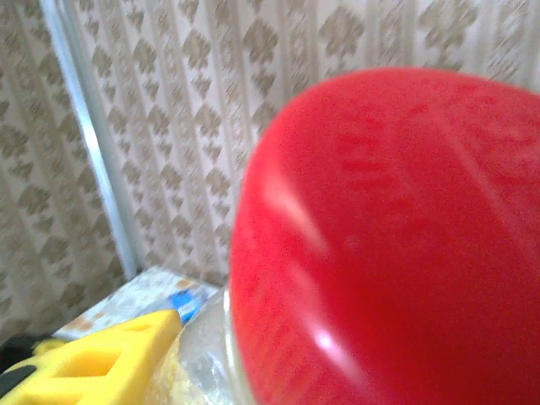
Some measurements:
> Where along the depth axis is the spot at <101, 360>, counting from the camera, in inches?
3in, roughly.
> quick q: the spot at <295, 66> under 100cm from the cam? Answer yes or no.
yes
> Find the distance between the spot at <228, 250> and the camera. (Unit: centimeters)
Its depth is about 79cm.
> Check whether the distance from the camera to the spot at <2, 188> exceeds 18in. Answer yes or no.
yes
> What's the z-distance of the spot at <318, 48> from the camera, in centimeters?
52cm from the camera.
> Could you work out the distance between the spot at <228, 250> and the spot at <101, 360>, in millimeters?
Approximately 730mm.
